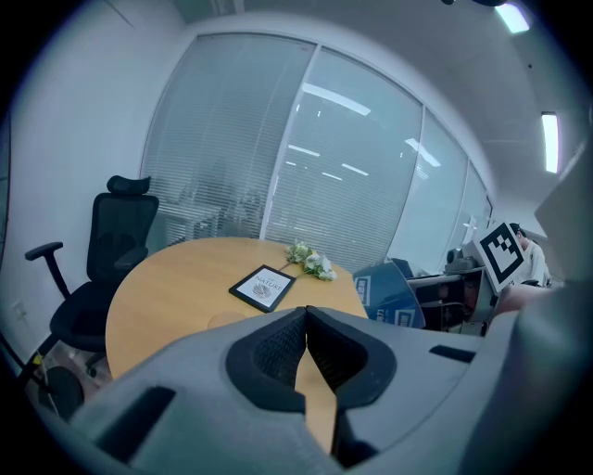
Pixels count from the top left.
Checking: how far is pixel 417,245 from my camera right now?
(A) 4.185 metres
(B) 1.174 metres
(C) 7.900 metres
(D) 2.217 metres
(B) 1.174 metres

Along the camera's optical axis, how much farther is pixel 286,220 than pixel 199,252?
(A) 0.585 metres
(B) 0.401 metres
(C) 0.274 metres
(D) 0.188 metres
(B) 0.401 metres

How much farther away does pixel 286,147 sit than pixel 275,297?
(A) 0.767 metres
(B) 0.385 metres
(B) 0.385 metres

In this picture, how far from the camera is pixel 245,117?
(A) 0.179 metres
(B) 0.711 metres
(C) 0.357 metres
(B) 0.711 metres

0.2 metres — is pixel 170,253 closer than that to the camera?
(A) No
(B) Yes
(A) No

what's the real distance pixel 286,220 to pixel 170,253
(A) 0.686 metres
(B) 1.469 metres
(A) 0.686 metres

